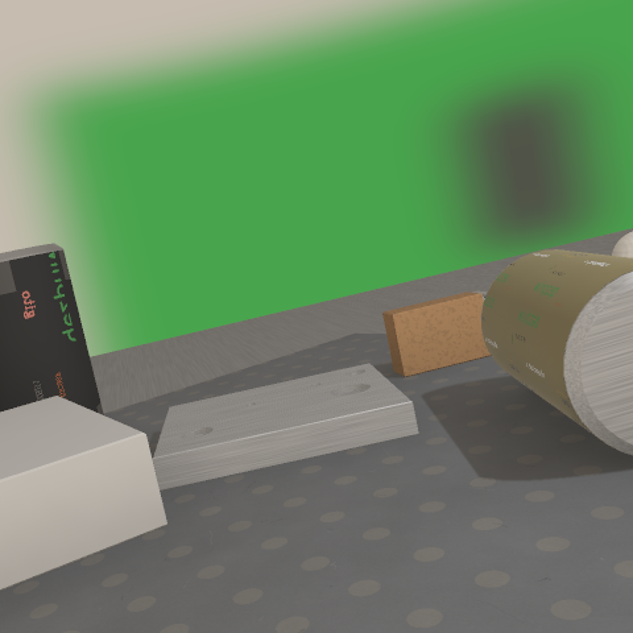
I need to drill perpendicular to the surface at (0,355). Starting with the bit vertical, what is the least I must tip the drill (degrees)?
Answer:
90°
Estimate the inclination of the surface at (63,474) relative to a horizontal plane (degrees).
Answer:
90°
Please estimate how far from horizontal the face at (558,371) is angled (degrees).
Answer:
85°
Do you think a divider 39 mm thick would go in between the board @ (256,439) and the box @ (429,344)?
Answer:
nope
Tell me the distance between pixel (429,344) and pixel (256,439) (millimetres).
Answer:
158 mm
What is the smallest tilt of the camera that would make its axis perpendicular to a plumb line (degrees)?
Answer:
8°
